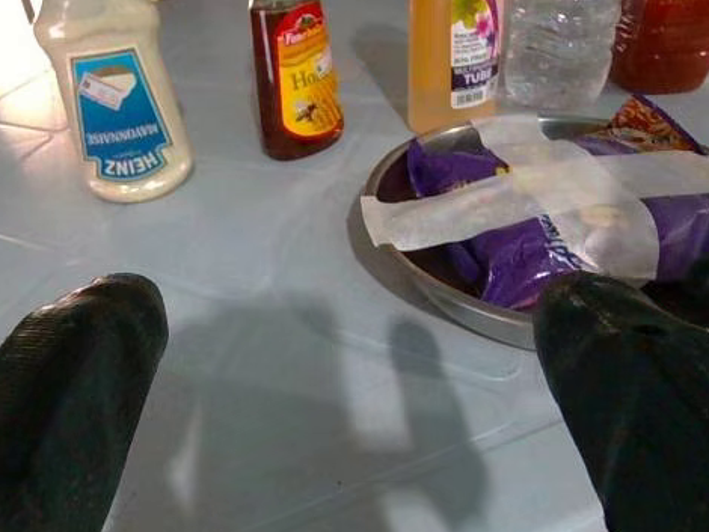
Of the surface at (279, 128) and the surface at (311, 252), the one in front from the camera's view is the surface at (311, 252).
Of the surface at (418, 101) and the surface at (113, 410), the one in front from the camera's view is the surface at (113, 410).
Looking through the camera, the surface at (543, 142) is about 0.291 meters away.
The surface at (236, 225) is at a depth of 0.312 meters.
From the viewpoint of this photo, the surface at (394, 168) is 0.288 meters away.
The straight-line distance between the surface at (543, 142) and the surface at (311, 252) is 0.119 meters.
A string stretched from the surface at (113, 410) to the surface at (394, 168) would measure 0.224 meters.
